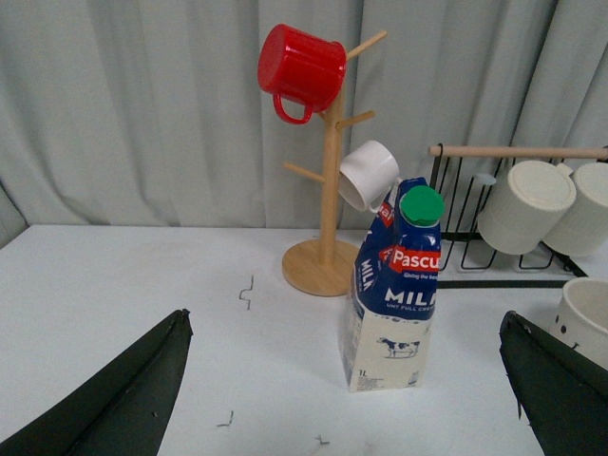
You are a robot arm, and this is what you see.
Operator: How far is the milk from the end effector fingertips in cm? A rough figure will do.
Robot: 20cm.
